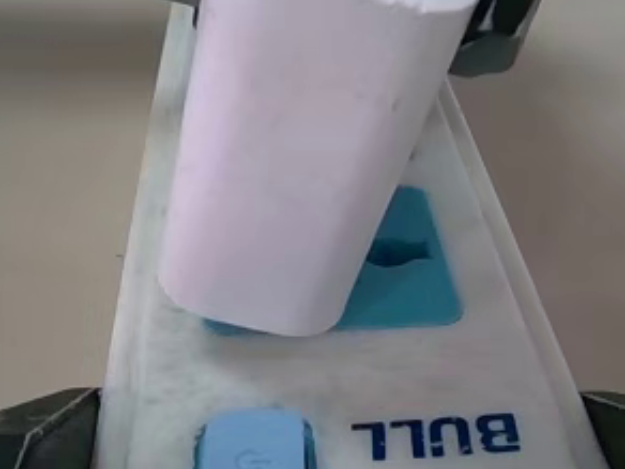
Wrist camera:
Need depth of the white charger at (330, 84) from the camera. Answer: About 8.0cm.
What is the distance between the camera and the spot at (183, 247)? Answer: About 9.3cm.
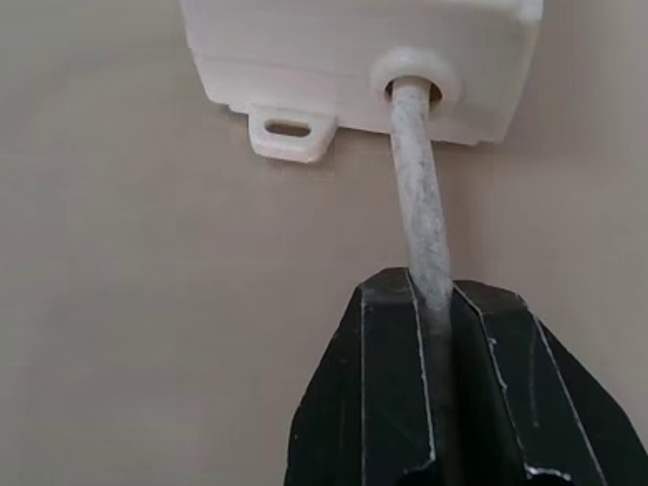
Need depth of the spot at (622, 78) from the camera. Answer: About 14.9cm.
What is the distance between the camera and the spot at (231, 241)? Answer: About 12.7cm.
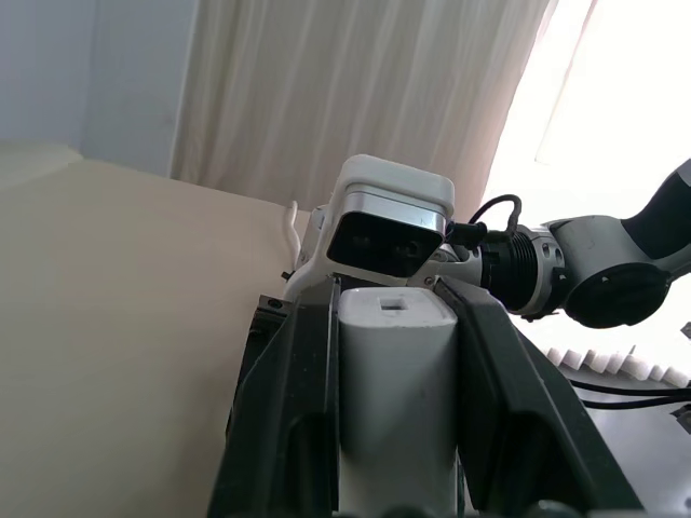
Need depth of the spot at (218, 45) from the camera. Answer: About 114.3cm.
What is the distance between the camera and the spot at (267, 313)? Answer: About 17.1cm.
